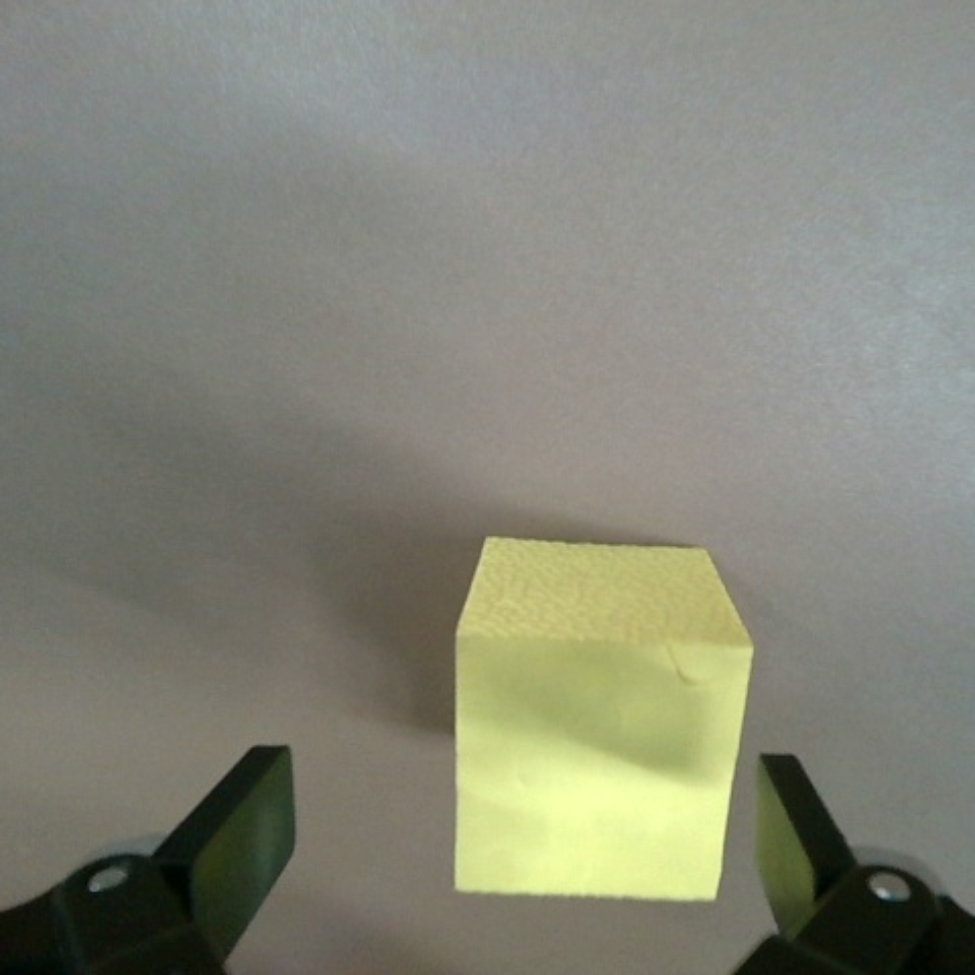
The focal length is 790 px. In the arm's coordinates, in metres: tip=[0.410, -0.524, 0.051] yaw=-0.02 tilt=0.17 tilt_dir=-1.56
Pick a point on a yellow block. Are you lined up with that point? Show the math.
Yellow block: pixel (594, 722)
Where the gripper would land: (525, 793)
Gap right in the image ≈ 0.015 m
Gap up in the image ≈ 0.018 m
Image right, in the arm's axes = (cos(yaw), sin(yaw)) = (cos(-0.02), sin(-0.02)) = (1.000, -0.020)
Image up, in the arm's axes = (-sin(yaw), cos(yaw)) = (0.020, 1.000)
Move = gap right · image right + gap up · image up = 0.015 · (1.000, -0.020) + 0.018 · (0.020, 1.000) = (0.015, 0.018) m
New position = tip + move = (0.410, -0.524) + (0.015, 0.018) = (0.425, -0.506) m
Distance to move = √(0.015² + 0.018²) = 0.023 m
Lined up (within 0.02 m)? 0.023 ≥ 0.02, so no
